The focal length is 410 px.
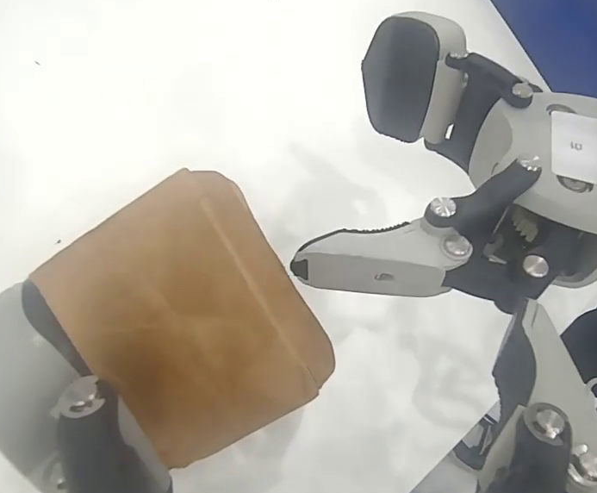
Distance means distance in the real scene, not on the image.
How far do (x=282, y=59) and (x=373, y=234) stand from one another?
9.04 inches

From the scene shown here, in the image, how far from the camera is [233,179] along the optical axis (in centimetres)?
26.7

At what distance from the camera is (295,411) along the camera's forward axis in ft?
0.76

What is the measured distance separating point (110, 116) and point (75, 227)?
0.240ft

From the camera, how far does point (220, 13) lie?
308mm

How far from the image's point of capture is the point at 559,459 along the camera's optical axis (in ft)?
0.23

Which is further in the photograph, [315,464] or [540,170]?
[315,464]

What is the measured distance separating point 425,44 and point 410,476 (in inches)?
9.29

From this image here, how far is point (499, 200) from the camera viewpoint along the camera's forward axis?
0.409 feet

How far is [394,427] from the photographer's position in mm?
246

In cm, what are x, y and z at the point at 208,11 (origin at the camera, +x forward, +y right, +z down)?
(30.5, -6.3, -16.5)

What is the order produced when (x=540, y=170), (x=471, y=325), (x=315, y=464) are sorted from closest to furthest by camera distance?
(x=540, y=170) → (x=315, y=464) → (x=471, y=325)

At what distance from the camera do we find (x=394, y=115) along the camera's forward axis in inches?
8.27

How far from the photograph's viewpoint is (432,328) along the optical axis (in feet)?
0.91

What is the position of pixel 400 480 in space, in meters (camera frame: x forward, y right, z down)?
(0.236, 0.062, 0.143)

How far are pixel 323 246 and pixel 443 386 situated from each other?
0.631 feet

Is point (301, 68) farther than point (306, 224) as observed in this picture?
Yes

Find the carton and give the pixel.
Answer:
(179,312)
